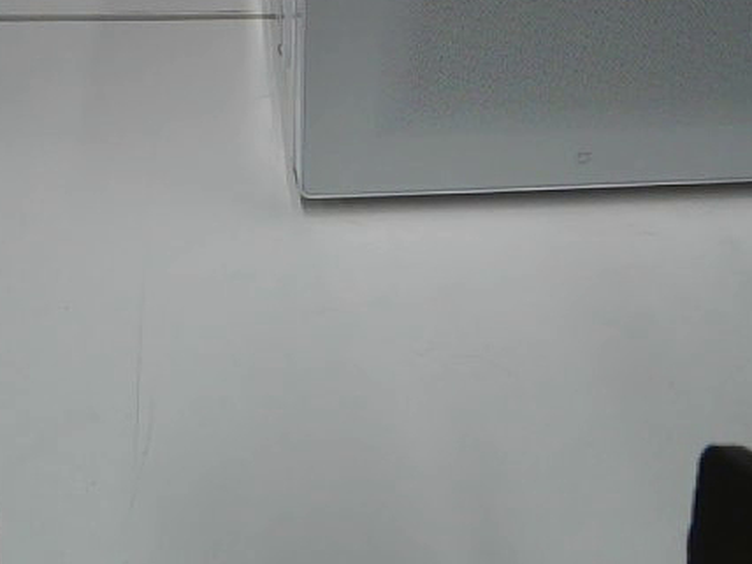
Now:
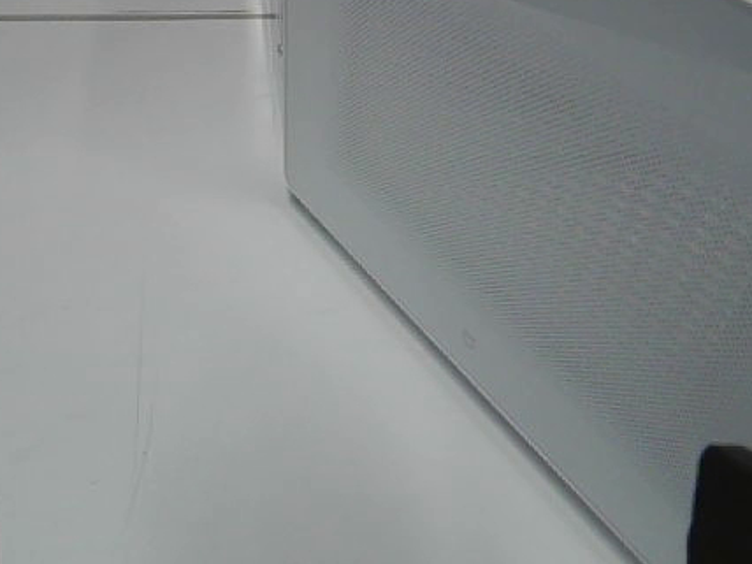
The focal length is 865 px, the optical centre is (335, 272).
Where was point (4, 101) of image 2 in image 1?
[4, 101]
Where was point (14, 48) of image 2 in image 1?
[14, 48]
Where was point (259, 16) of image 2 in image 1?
[259, 16]
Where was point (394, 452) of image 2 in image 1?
[393, 453]
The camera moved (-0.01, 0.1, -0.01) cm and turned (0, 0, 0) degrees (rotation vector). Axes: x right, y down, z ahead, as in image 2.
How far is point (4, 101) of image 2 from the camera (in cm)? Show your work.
In image 1: (4, 101)
Lens distortion: small
Without the rotation = (4, 101) rotated by (0, 0, 0) degrees = (4, 101)
Shift in x = 4 - 4 = 0 px, too small to triangulate
Depth by eye ≈ 64.8 cm
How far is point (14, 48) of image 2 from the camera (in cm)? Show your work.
In image 1: (14, 48)
Lens distortion: small
Without the rotation = (14, 48) rotated by (0, 0, 0) degrees = (14, 48)
Shift in x = 14 - 14 = 0 px, too small to triangulate
Depth by eye ≈ 69.8 cm
